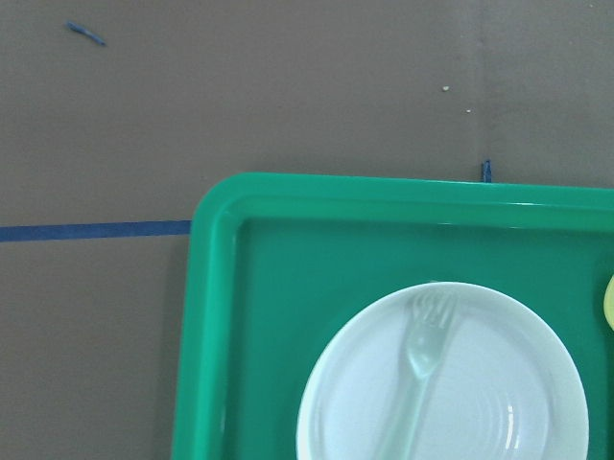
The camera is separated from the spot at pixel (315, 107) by 31 cm.
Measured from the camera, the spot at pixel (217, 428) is 28 cm away.
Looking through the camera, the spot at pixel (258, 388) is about 29 cm away.
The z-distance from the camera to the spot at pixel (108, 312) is 29 cm.
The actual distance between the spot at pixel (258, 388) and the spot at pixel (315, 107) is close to 19 cm.
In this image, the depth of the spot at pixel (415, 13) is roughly 32 cm.
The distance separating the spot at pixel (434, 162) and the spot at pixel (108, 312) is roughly 24 cm.
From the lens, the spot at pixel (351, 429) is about 28 cm away.
